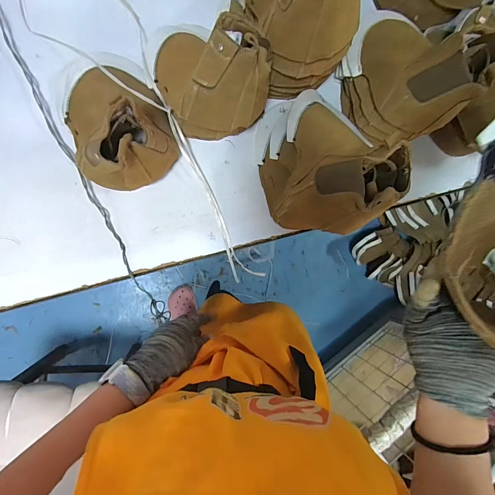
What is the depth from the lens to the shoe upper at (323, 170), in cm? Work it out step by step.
Edges: (256, 162), (410, 162)
Physical span across the line of sight ≈ 25.1 cm
Apparent span = 410 - 256 = 154 px
Focal length ≈ 300 px
Depth = focal length * physical span / apparent span = 300 * 25.1 / 154 = 48.9 cm
